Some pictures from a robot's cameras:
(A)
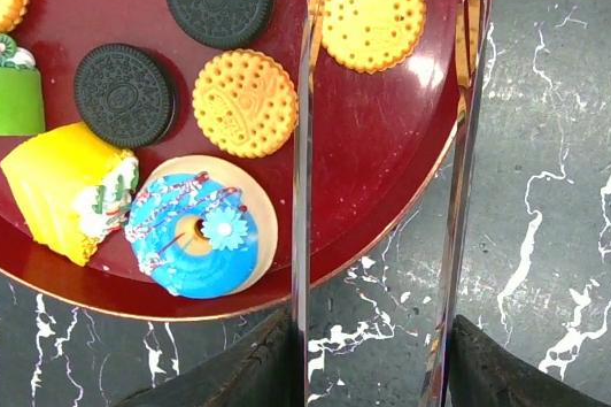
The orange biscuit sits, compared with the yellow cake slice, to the right in the photo.
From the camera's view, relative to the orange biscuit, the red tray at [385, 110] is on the right.
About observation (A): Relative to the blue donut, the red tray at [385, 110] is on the right in the image.
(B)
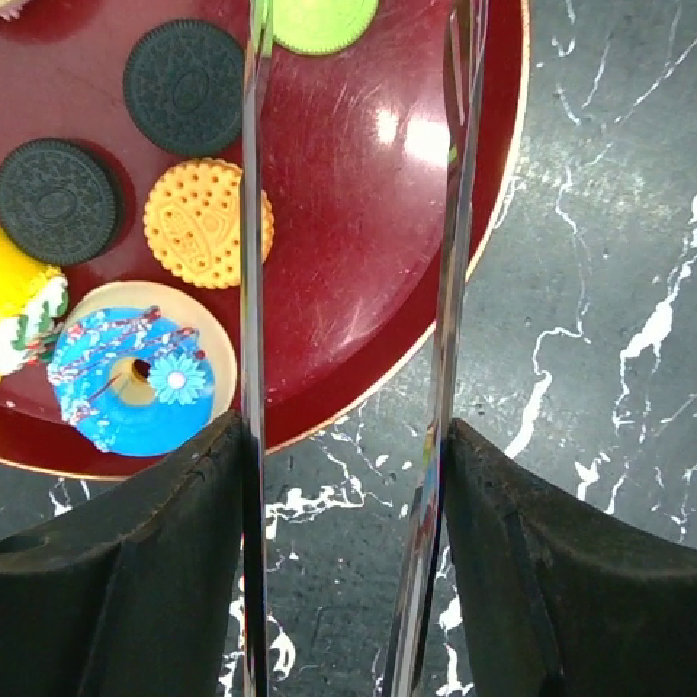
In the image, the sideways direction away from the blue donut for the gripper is right.
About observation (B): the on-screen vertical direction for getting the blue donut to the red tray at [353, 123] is up
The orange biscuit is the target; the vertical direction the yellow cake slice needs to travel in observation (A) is up.
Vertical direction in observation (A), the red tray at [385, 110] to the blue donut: down.
